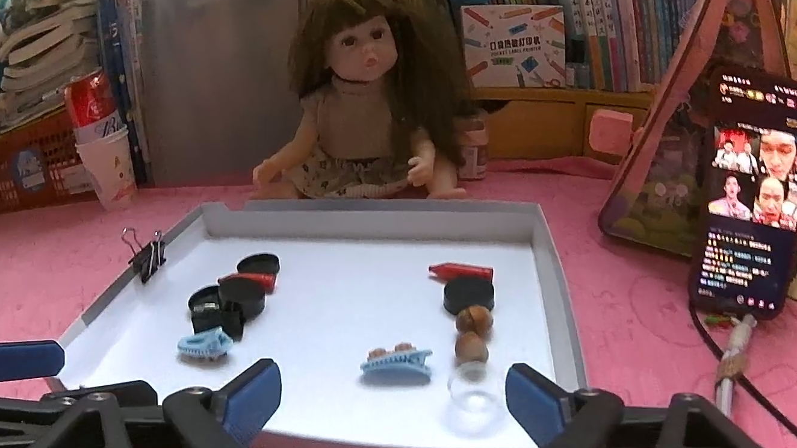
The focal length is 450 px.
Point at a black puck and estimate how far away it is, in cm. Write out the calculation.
Pixel: (464, 292)
Edge pixels: (443, 295), (493, 295)
Span in pixels = 493 - 443 = 50 px
Real span ~ 3.2 cm
Depth = focal length * real span / span in pixels = 450 * 3.2 / 50 = 28.8 cm
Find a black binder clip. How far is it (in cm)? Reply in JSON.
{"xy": [147, 259], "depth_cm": 31.0}
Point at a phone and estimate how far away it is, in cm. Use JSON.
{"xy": [755, 151], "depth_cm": 22.3}
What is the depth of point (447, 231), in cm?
36.1
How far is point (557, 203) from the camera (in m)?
0.42
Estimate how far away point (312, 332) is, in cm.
28.0
